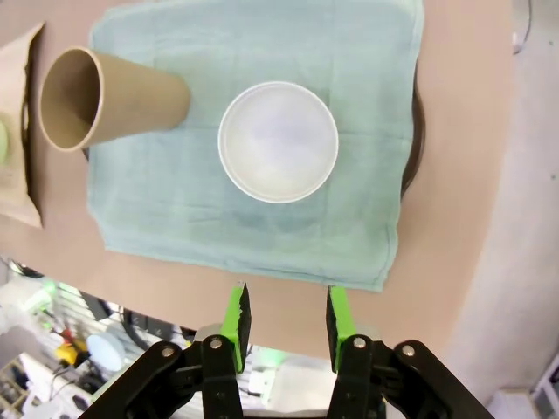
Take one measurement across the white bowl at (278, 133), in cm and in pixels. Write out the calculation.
True size ≈ 11.6 cm
Edge pixels: (278, 82), (278, 202)
Size in the image = 202 - 82 = 120 px
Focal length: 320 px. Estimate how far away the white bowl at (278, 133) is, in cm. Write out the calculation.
Distance = focal length · true size / size in the image = 320 · 11.6 / 120 = 30.9 cm
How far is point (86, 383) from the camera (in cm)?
76.0
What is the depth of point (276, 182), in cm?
31.7
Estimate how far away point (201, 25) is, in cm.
31.3
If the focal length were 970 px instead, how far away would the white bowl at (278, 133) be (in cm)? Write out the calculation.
Distance = focal length · true size / size in the image = 970 · 11.6 / 120 = 93.8 cm
